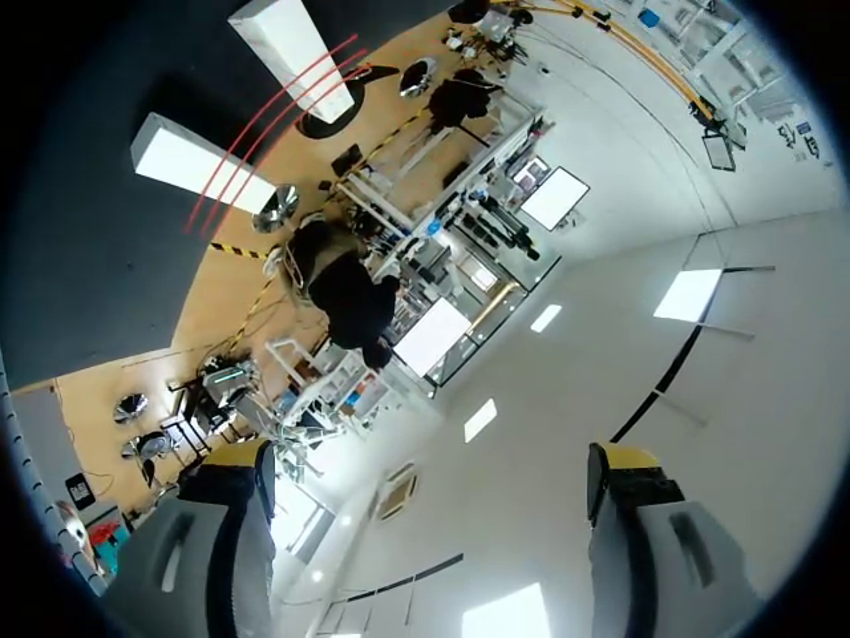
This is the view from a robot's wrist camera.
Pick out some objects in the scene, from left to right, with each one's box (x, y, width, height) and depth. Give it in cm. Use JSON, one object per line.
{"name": "computer monitor", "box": [393, 298, 78, 79], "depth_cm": 227.3}
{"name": "computer monitor", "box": [513, 156, 37, 38], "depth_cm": 210.6}
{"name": "computer monitor", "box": [522, 167, 68, 64], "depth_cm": 205.7}

